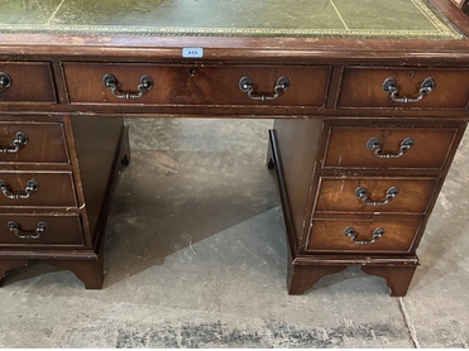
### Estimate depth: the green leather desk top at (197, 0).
About 150.9 cm.

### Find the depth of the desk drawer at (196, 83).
The camera is 141.1 cm from the desk drawer at (196, 83).

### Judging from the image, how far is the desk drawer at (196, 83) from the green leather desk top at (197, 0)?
Roughly 21.4 cm in a straight line.

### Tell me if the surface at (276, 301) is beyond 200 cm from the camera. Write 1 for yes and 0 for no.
0

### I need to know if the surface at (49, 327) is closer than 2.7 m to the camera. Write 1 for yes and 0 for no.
1

